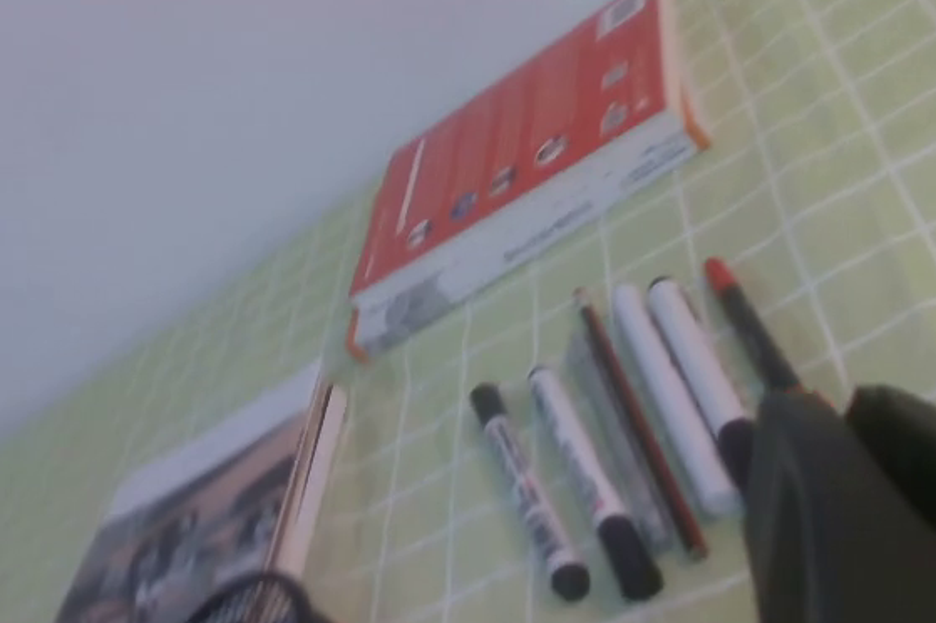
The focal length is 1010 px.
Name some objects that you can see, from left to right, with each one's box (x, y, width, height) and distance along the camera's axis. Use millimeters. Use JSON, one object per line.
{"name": "white marker", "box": [471, 384, 118, 217], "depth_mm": 387}
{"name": "white marker", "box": [527, 365, 136, 235], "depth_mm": 366}
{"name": "white marker", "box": [613, 285, 127, 231], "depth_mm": 384}
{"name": "white marker", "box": [646, 278, 107, 199], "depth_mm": 388}
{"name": "red and black marker", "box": [705, 258, 97, 134], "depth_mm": 385}

